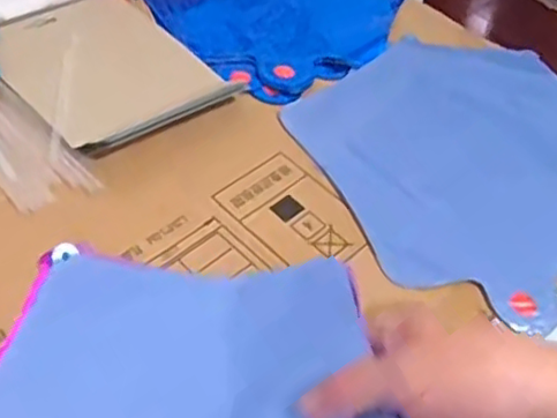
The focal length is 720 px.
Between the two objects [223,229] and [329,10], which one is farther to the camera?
[329,10]

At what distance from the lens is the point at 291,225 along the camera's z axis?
0.450 metres

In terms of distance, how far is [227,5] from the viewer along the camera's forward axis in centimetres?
60.8

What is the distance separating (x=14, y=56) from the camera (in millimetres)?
520

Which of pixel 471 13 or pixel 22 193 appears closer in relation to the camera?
pixel 22 193

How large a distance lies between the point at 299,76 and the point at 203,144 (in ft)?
0.333

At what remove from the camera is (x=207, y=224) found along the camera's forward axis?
441 millimetres

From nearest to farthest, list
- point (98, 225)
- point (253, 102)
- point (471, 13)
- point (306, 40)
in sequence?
point (98, 225), point (253, 102), point (306, 40), point (471, 13)

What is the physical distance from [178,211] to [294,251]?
0.076m

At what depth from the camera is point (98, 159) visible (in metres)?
0.459

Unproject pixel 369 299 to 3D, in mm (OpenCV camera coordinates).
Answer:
(52, 52, 418)

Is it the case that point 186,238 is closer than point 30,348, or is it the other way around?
point 30,348

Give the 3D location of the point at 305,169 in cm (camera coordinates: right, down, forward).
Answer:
(1.8, -2.7, 47.8)

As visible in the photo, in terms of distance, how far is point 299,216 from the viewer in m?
0.455

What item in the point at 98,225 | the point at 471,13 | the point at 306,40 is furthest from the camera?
the point at 471,13

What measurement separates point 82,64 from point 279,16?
0.569ft

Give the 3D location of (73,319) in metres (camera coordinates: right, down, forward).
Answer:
(-0.110, 0.059, 0.385)

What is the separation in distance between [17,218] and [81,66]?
0.143 metres

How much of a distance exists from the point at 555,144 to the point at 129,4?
1.167ft

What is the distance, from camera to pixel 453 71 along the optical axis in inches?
22.57

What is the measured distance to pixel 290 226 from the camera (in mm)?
450

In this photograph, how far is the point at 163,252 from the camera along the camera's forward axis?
1.393 feet

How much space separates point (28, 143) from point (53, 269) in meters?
0.100
